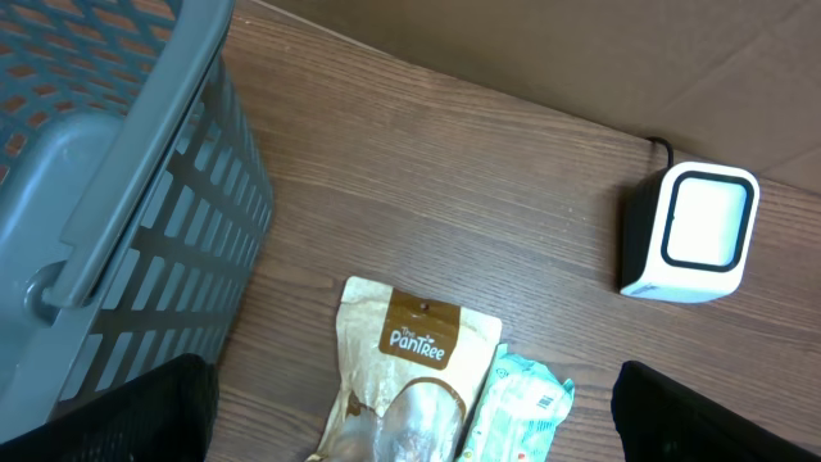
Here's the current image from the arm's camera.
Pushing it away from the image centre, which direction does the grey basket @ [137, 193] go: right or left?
left
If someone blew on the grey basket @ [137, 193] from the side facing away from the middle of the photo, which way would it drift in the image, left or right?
right
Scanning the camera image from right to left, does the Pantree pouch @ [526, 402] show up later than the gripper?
no
